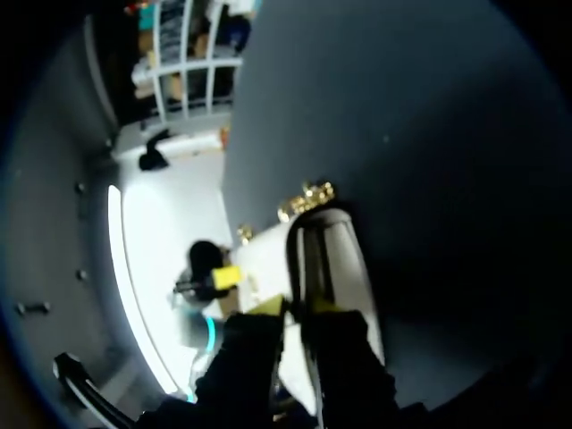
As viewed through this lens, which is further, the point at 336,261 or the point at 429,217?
the point at 336,261

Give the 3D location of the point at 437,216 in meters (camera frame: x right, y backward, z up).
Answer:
(0.060, -0.064, 0.002)

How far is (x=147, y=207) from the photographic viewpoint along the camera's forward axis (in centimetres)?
213.5

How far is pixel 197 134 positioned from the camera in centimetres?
266.1

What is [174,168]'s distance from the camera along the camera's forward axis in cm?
243.9

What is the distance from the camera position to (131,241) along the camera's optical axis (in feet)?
6.309

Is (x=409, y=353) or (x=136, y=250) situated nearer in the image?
(x=409, y=353)

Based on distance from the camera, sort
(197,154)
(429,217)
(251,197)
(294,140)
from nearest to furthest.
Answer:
(429,217)
(294,140)
(251,197)
(197,154)

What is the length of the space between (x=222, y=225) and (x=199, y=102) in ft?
8.332

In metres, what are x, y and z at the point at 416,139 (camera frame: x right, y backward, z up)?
(0.052, -0.064, 0.035)

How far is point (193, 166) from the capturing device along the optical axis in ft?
8.423

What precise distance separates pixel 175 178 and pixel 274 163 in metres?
2.886

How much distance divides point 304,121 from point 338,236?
93 mm

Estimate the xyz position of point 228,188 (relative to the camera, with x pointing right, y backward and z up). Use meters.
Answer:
(-0.226, -0.618, 0.116)

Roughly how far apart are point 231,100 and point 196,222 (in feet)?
8.102

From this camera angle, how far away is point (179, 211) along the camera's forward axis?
2.328 meters

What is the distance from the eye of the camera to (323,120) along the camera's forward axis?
11.5 centimetres

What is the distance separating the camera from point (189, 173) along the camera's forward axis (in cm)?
251.3

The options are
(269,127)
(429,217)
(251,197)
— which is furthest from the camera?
(251,197)

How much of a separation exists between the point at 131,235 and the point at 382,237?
2.972 meters

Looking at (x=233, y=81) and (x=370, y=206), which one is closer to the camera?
(x=370, y=206)

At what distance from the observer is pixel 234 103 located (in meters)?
0.342

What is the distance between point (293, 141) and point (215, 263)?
0.277 metres
